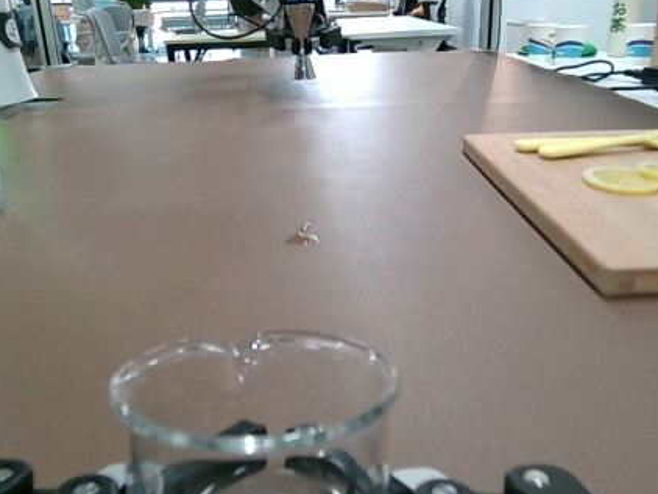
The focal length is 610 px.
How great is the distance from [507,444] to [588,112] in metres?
0.689

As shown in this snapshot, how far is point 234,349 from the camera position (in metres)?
0.149

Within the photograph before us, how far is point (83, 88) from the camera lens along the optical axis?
115.6 centimetres

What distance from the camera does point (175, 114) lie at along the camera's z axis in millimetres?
868

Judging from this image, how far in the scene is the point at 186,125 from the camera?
0.795 meters

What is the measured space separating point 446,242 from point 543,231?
0.221 ft

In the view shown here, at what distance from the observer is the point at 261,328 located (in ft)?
1.038

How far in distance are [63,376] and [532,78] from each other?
3.363 ft

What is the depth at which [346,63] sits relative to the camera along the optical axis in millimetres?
1431

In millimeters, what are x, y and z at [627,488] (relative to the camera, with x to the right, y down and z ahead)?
(102, 83, 210)

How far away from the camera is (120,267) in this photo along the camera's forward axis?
389 millimetres

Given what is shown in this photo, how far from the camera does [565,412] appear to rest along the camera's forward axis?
24.7cm

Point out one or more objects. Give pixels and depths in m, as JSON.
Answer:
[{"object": "cup", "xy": [253, 466], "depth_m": 0.105}]

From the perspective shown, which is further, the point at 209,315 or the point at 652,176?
the point at 652,176

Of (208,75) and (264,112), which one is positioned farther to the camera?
(208,75)

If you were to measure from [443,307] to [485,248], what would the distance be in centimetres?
8.7

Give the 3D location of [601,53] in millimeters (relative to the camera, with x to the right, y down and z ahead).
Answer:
(692, -492, 1510)

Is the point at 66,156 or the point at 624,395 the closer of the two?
the point at 624,395
